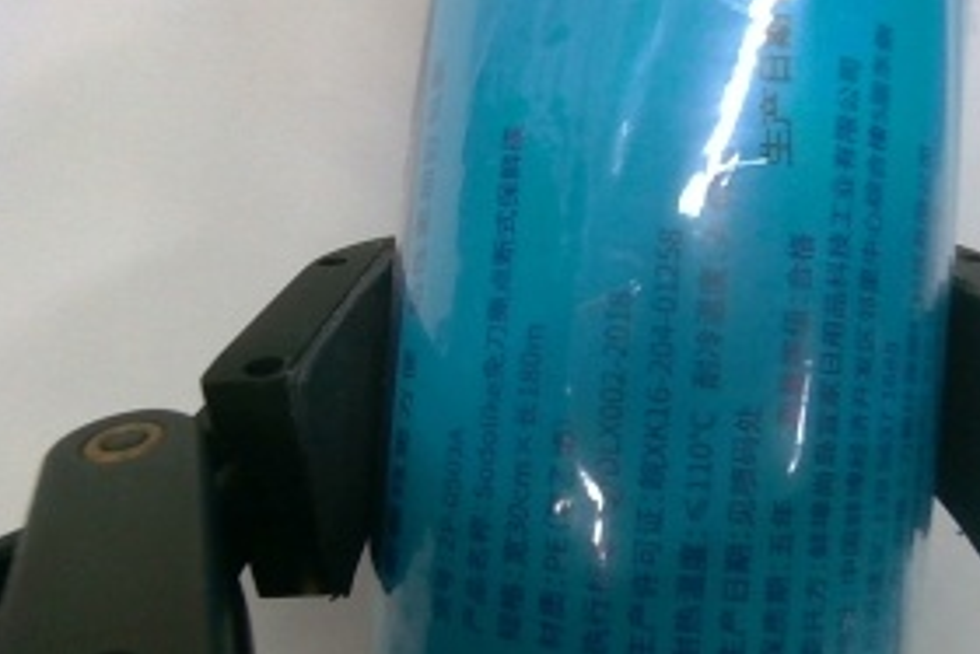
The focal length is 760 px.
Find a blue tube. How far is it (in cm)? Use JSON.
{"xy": [677, 243], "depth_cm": 7.0}
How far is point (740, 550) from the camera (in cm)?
7.1
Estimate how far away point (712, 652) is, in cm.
7.0
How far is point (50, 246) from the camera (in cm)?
10.5
